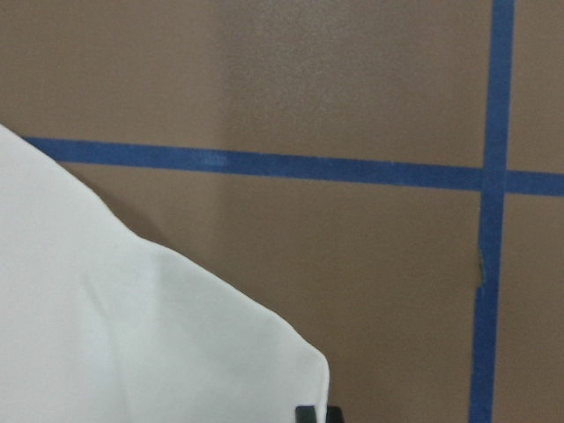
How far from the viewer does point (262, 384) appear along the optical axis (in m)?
0.17

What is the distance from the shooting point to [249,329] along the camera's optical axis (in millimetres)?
172

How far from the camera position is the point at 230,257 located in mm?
177

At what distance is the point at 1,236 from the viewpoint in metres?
0.18

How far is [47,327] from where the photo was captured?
0.578 feet

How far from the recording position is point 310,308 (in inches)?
6.92

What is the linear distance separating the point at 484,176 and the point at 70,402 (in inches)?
8.01

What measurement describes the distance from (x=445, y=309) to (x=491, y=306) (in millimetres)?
20

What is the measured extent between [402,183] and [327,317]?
66mm

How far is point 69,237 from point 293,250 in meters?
0.10

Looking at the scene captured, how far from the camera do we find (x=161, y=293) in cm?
17.6

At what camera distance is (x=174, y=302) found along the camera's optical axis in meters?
0.17

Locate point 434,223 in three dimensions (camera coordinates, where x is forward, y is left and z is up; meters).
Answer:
(0.177, -0.065, -0.006)

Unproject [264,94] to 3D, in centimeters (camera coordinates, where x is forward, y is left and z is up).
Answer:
(17.9, 0.8, 5.1)

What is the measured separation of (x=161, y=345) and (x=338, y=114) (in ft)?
0.41

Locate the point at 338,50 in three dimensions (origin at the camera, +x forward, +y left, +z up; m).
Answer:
(0.179, -0.025, 0.070)

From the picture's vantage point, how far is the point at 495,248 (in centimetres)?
17.6

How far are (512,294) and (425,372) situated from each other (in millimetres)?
50
